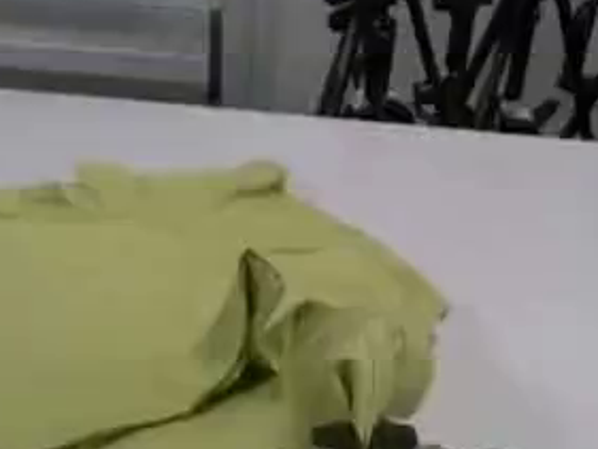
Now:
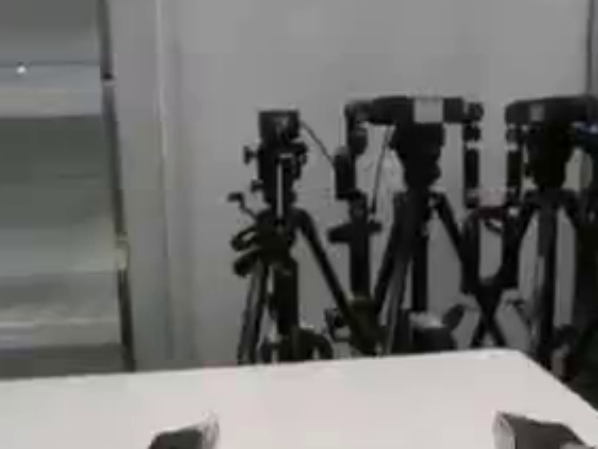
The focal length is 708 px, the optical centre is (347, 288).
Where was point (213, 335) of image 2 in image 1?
[296, 91]
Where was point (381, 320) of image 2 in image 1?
[471, 102]
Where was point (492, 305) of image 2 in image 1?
[588, 106]
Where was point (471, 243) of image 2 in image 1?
[581, 34]
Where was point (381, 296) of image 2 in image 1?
[475, 77]
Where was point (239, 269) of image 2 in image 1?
[332, 23]
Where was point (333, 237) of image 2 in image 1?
[436, 2]
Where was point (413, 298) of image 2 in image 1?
[508, 84]
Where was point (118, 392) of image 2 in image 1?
[215, 127]
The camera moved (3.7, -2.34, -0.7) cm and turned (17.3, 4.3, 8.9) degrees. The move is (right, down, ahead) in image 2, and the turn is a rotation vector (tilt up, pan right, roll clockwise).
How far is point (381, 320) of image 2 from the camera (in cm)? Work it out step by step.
Same point in image 1: (471, 102)
Lens distortion: small
Corrected for the turn = (471, 102) rotated by (-17.3, -4.3, -8.9) degrees = (401, 308)
Parallax in x = 401 - 381 = 20 px
Pixels from centre = 401 - 347 = 54 px
Depth = (focal length × move right - pixels from centre × move ahead) / parallax = (708 × 3.7 - 54 × (-0.7)) / 20 = (2619.6 - (-37.8)) / 20 = 2657.4 / 20 = 132.9 cm
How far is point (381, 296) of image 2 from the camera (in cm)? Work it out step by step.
Same point in image 1: (475, 77)
Lens distortion: small
Corrected for the turn = (475, 77) rotated by (-17.3, -4.3, -8.9) degrees = (400, 285)
Parallax in x = 400 - 381 = 19 px
Pixels from centre = 400 - 347 = 53 px
Depth = (focal length × move right - pixels from centre × move ahead) / parallax = (708 × 3.7 - 53 × (-0.7)) / 19 = (2619.6 - (-37.1)) / 19 = 2656.7 / 19 = 139.8 cm
